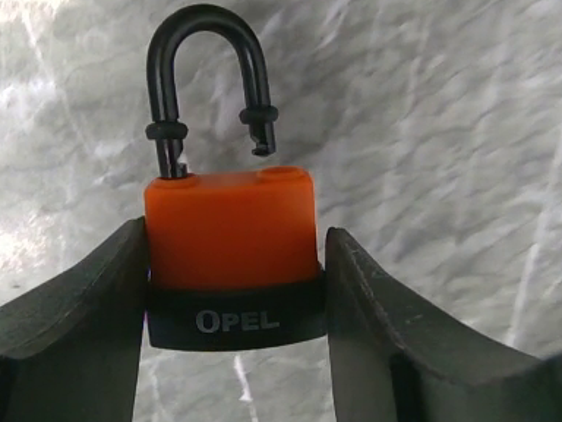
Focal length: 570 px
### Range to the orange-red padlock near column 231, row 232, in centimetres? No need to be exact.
14 cm

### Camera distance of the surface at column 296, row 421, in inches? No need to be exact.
10 in

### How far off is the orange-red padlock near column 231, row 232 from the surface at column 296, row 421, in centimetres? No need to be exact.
14 cm

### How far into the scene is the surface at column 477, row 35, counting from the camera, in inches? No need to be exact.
8 in

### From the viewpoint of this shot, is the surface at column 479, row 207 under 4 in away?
No

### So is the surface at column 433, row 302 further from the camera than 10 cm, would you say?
Yes

